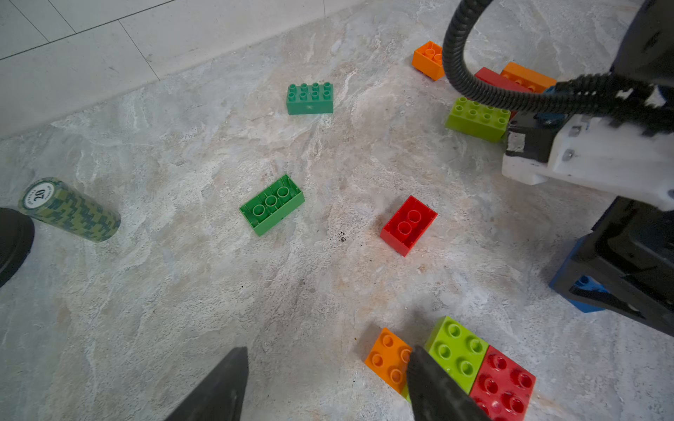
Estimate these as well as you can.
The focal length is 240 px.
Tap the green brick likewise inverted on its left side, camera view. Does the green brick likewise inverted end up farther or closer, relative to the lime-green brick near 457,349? Closer.
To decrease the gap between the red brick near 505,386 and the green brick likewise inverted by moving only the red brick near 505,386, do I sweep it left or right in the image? Left.
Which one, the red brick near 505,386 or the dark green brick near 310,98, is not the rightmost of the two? The dark green brick.
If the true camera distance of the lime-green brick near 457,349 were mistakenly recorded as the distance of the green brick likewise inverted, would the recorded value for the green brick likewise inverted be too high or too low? Too low.
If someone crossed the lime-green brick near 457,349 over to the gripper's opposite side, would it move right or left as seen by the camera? Left.
